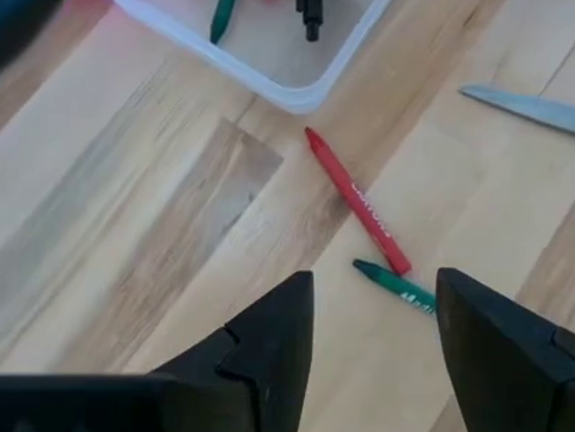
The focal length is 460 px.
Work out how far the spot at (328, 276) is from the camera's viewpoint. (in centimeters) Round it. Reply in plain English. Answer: The camera sees the spot at (328, 276) at a depth of 22 cm.
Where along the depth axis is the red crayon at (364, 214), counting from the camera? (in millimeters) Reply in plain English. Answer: In camera coordinates, the red crayon at (364, 214) has a depth of 220 mm.
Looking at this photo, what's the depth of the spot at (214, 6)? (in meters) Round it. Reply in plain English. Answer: The depth of the spot at (214, 6) is 0.25 m.
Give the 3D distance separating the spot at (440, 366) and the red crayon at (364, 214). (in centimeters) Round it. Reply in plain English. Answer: As the crow flies, the spot at (440, 366) to the red crayon at (364, 214) is 8 cm.
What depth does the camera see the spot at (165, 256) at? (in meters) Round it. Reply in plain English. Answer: Seen from the camera, the spot at (165, 256) lies at a depth of 0.23 m.
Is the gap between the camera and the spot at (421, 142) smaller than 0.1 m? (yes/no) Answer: no
